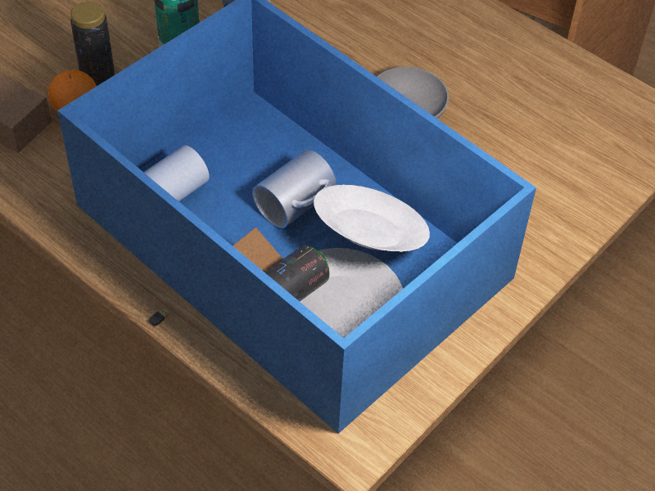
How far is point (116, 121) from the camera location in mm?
1945

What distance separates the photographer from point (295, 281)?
179.0cm

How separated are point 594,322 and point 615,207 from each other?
852 millimetres

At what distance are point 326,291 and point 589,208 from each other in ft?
1.565

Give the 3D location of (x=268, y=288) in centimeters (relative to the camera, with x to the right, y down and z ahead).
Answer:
(-8.0, 5.8, 165.7)

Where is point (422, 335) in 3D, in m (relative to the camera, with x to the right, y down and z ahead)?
(0.139, 0.132, 1.788)

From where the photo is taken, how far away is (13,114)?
205.6 centimetres

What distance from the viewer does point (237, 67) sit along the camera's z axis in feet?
6.906

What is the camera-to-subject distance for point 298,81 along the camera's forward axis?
2058 millimetres

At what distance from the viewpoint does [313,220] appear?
2007mm

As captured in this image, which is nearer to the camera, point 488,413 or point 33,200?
point 33,200

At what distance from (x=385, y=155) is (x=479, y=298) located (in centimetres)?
29.0

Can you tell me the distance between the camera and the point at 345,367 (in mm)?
1636

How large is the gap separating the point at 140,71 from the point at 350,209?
39.3 centimetres

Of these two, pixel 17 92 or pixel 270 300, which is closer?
pixel 270 300

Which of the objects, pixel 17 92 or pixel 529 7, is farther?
pixel 529 7

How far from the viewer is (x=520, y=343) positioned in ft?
9.217
